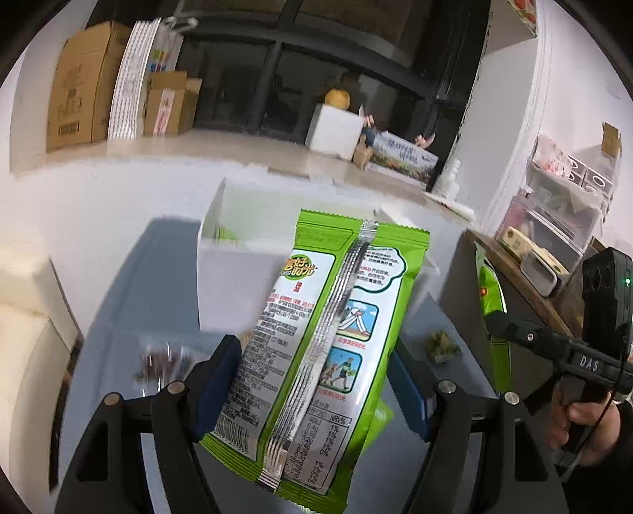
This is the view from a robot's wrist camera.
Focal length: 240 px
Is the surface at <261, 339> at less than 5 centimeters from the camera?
No.
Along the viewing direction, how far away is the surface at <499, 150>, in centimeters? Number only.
54.8
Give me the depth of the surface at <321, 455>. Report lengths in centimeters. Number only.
7.7
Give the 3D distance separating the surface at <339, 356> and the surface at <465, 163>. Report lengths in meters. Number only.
0.922
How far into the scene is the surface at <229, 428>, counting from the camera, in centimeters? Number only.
9.0
